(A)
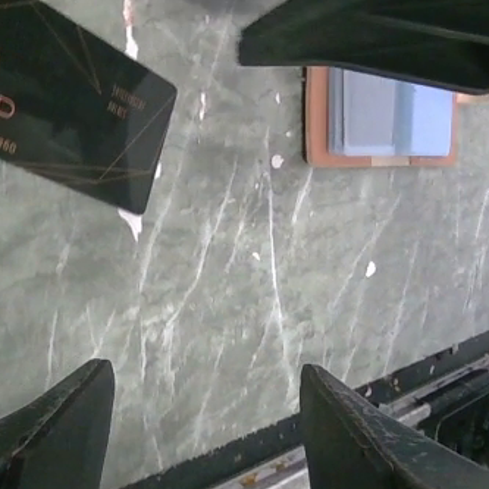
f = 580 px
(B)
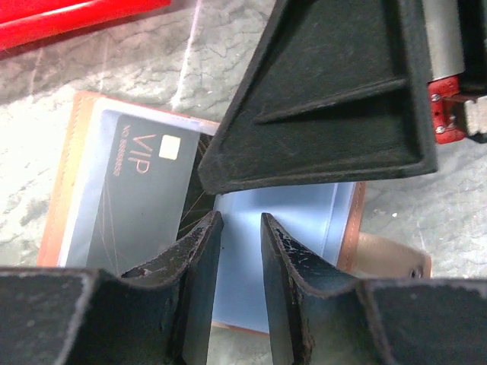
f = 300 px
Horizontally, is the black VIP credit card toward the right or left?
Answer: left
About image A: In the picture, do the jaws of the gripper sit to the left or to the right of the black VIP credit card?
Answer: right
